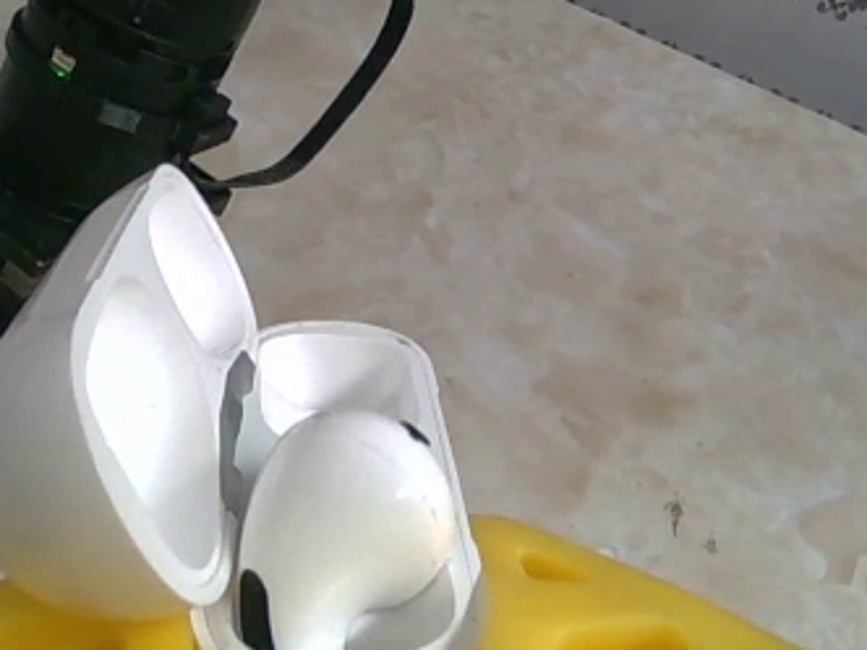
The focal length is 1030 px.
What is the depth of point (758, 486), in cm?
39.1
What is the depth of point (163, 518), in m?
0.068
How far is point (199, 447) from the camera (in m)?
0.080
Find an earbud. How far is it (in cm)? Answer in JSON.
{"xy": [353, 526], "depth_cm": 7.0}
